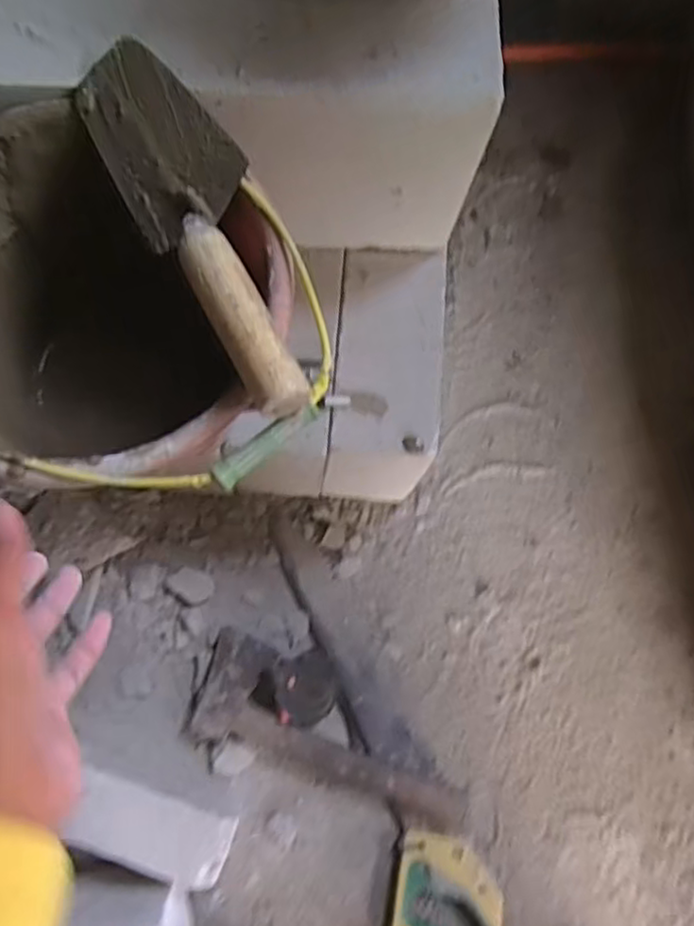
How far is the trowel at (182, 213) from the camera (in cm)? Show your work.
Edge pixels: (88, 70), (309, 398)
Actual size: about 25.9 cm
Size in pixels = sqrt((309 - 88)^2 + (398 - 70)^2) = 396 px
Focal length: about 680 px
Distance = focal length * actual size / size in pixels = 680 * 25.9 / 396 = 44.5 cm
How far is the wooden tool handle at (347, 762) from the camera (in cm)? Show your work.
Edge pixels: (233, 722), (465, 817)
Actual size: about 27.0 cm
Size in pixels = sqrt((465 - 233)^2 + (817 - 722)^2) = 251 px
Distance = focal length * actual size / size in pixels = 680 * 27.0 / 251 = 73.1 cm
